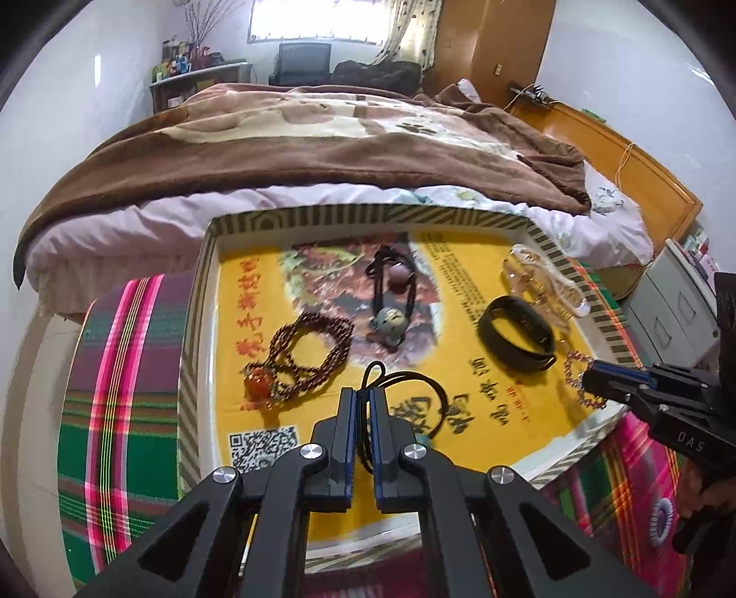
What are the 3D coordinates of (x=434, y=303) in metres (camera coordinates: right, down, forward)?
(0.051, -0.014, 0.205)

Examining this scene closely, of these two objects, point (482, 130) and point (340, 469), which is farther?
point (482, 130)

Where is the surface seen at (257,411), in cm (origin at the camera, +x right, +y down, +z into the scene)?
(-5.8, 4.8, 14.1)

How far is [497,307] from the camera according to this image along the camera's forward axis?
205 mm

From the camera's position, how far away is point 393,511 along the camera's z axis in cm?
6.8

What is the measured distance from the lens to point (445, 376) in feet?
0.556

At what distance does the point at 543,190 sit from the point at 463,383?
2.519ft

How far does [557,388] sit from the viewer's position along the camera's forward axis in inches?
6.92

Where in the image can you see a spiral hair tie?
(660,522)

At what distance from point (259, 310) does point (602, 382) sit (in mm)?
241

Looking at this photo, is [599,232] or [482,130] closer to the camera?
[599,232]

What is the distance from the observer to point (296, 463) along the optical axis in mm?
73

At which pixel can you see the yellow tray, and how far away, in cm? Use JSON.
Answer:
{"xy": [460, 216], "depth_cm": 25.4}

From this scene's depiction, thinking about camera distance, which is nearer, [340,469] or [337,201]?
[340,469]

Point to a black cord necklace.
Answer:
(414,382)

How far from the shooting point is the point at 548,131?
3.862 feet

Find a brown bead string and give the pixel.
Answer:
(304, 359)

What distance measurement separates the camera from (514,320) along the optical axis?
0.204 m

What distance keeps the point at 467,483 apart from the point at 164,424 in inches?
6.19

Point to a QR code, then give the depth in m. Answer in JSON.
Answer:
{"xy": [262, 444], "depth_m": 0.130}

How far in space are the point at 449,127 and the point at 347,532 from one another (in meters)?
1.249

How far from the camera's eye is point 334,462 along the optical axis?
78 millimetres
